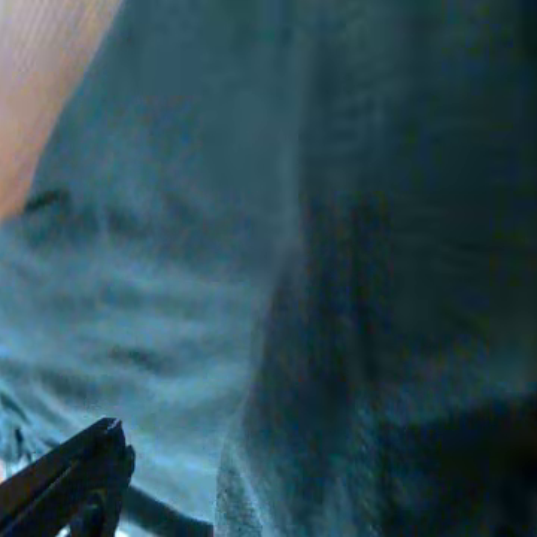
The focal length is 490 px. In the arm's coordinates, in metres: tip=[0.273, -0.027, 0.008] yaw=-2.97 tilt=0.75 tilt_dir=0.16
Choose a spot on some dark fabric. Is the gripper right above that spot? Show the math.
Dark fabric: at (176, 319)
Spot straight below the gripper: (362, 390)
Offset right in the picture ≈ -0.072 m
Offset up in the picture ≈ -0.009 m, ignoring height (the point only appears above the landing spot because of the viewpoint)
Picture right, in the arm's axes = (cos(yaw), sin(yaw)) = (cos(-2.97), sin(-2.97)) = (-0.985, -0.171)
Picture up, in the arm's axes = (-sin(yaw), cos(yaw)) = (0.171, -0.985)
Move = offset right * picture right + offset up * picture up = -0.072 * (-0.985, -0.171) + (-0.009) * (0.171, -0.985) = (0.069, 0.021) m
Target = tip + move = (0.273, -0.027) + (0.069, 0.021) = (0.342, -0.006) m
Length of the move = sqrt(0.069^2 + 0.021^2) = 0.072 m
Lined up (within 0.02 m)? 0.072 >= 0.02, so no
